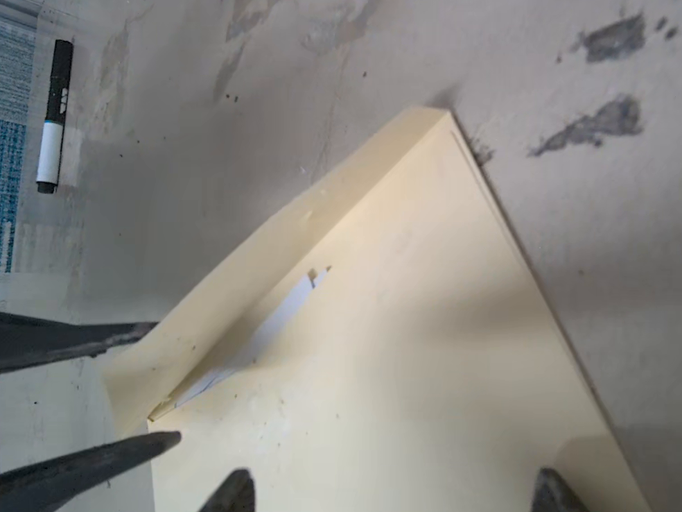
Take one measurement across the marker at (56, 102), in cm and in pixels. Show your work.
Actual size ≈ 14.9 cm
Edges: (45, 193), (64, 39)
Size in the image = √((64 - 45)² + (193 - 39)²) = 155 px
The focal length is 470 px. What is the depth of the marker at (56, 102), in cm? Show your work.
Distance from the camera = focal length × actual size / size in the image = 470 × 14.9 / 155 = 45.2 cm
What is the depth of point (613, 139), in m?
0.100
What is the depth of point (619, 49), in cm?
10.1
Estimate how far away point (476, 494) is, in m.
0.112
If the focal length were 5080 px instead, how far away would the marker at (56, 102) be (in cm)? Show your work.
Distance from the camera = focal length × actual size / size in the image = 5080 × 14.9 / 155 = 488.3 cm
